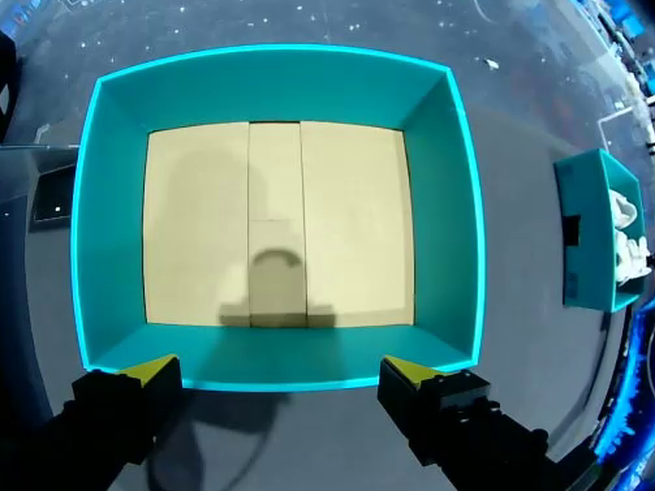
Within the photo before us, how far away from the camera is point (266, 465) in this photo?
31.3 centimetres

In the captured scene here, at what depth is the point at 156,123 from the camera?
0.937 feet

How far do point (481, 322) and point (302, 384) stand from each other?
0.557 feet

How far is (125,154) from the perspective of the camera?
0.250 m

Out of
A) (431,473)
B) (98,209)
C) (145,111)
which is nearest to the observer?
(98,209)

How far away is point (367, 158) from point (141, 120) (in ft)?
0.995

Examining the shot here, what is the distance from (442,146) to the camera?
0.885ft

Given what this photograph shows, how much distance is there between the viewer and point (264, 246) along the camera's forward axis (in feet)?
1.068

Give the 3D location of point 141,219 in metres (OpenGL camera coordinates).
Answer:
(-0.239, 0.038, -0.298)

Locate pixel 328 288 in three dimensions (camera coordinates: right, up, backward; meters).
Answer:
(0.002, -0.052, -0.335)

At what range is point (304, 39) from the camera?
352 millimetres

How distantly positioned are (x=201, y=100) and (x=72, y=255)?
0.716ft

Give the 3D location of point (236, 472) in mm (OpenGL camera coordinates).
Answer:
(-130, -354, -305)

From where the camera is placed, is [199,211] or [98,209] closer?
[98,209]

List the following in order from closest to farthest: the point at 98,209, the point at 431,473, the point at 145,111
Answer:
the point at 98,209 → the point at 145,111 → the point at 431,473

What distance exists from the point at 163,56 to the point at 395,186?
425 millimetres

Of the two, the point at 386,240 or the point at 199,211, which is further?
the point at 386,240

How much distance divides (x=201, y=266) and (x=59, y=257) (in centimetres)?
26.0

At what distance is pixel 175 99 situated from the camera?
9.76 inches

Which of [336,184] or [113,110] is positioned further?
[336,184]

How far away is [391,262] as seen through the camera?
35.0 cm

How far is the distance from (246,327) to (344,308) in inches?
4.84

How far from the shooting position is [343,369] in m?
0.217
